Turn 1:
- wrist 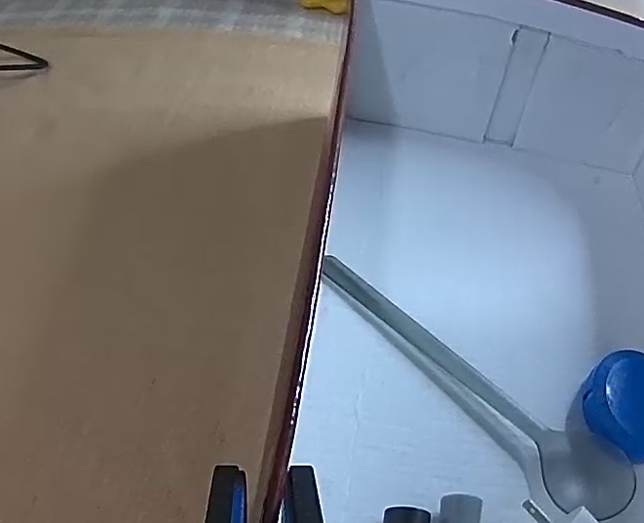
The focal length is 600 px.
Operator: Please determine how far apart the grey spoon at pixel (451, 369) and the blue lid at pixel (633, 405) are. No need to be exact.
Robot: 8 centimetres
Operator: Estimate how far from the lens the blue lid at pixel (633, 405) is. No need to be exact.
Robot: 22 centimetres
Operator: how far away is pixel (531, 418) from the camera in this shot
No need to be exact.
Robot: 23 centimetres
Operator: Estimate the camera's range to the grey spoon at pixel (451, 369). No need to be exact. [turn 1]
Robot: 24 centimetres
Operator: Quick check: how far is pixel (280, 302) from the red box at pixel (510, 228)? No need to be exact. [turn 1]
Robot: 12 centimetres
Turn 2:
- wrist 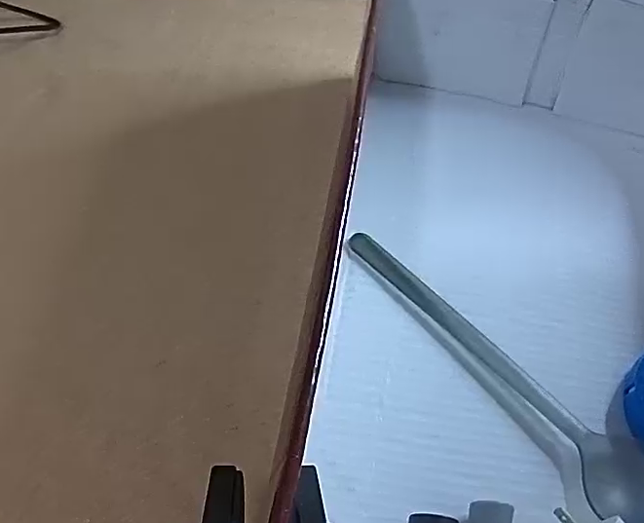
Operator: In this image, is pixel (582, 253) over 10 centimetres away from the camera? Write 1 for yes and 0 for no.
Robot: 1
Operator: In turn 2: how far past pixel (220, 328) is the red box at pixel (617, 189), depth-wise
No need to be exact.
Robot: 5 centimetres
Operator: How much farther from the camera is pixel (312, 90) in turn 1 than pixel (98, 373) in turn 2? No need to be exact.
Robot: 14 centimetres
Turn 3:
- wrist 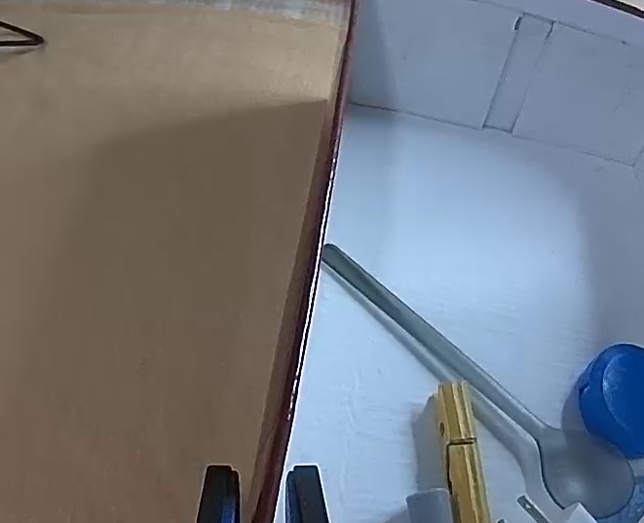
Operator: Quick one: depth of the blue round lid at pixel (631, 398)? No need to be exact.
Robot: 22 centimetres
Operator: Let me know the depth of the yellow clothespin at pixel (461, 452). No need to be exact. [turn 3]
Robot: 20 centimetres
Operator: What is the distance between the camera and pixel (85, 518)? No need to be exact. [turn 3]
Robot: 18 centimetres
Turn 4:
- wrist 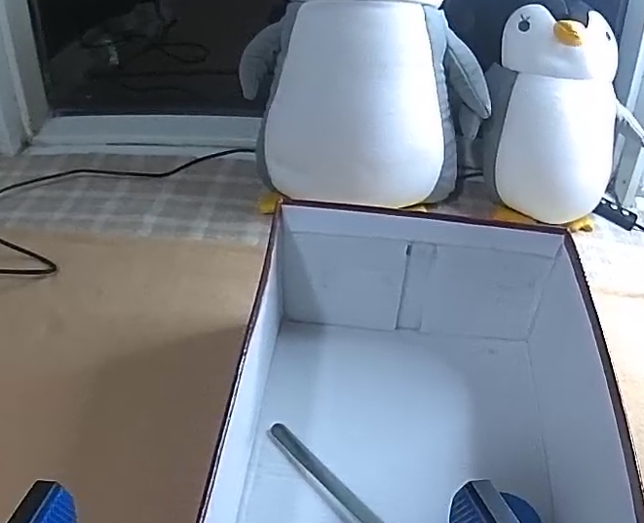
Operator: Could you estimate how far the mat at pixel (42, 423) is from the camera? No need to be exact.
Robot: 35 centimetres
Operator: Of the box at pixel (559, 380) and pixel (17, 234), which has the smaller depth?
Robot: The box at pixel (559, 380)
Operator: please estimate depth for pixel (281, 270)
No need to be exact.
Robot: 39 centimetres
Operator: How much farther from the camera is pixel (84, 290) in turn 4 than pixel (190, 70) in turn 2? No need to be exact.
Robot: 14 centimetres
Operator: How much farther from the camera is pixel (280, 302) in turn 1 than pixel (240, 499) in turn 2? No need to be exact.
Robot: 15 centimetres
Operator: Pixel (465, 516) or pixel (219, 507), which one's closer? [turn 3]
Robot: Pixel (219, 507)
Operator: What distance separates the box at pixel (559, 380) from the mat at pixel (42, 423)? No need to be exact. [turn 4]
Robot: 33 centimetres
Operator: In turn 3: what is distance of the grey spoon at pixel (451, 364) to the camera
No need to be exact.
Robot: 23 centimetres
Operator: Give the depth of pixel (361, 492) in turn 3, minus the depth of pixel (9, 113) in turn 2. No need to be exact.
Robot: -9 centimetres
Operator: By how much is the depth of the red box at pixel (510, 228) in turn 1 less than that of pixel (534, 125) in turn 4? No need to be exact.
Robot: 20 centimetres
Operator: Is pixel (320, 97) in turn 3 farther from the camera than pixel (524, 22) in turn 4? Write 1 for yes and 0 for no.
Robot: 0
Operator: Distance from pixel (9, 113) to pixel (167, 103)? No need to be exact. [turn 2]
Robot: 9 centimetres
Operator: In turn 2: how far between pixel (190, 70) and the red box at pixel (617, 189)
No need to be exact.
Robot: 23 centimetres
